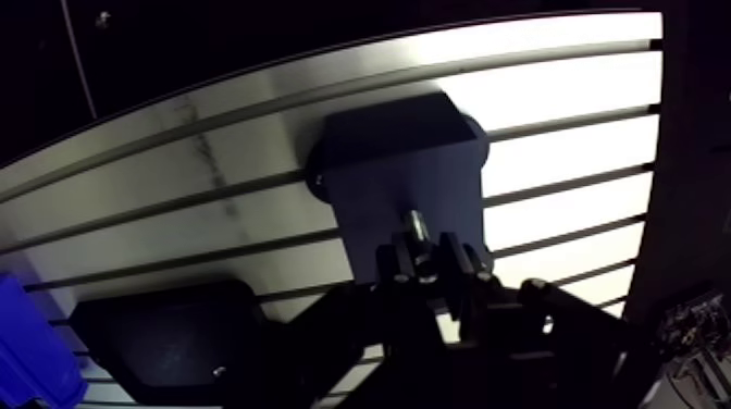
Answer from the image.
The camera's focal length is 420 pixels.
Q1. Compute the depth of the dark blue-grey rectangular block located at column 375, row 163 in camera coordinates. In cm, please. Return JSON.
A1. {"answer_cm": 19.2}

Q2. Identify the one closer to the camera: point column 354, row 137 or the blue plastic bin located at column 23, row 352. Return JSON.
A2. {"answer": "point column 354, row 137"}

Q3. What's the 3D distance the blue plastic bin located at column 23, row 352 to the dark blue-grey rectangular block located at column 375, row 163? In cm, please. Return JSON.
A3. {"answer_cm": 39.4}

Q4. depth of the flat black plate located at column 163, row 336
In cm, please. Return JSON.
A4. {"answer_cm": 34.5}

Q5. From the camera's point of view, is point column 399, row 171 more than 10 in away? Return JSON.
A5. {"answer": false}

